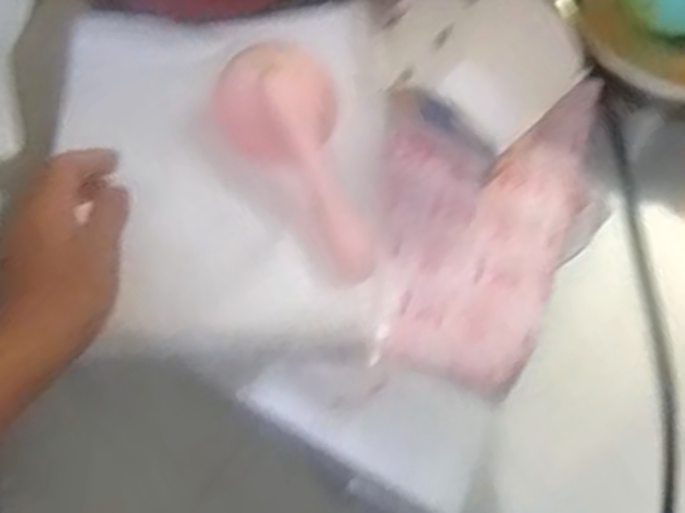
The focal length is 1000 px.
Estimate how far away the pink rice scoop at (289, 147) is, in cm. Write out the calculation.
Endpoints: (220, 74), (374, 268)
Real span ≈ 19.0 cm
Span in pixels = sqrt((374 - 220)^2 + (268 - 74)^2) = 248 px
Distance = focal length * real span / span in pixels = 1000 * 19.0 / 248 = 76.6 cm
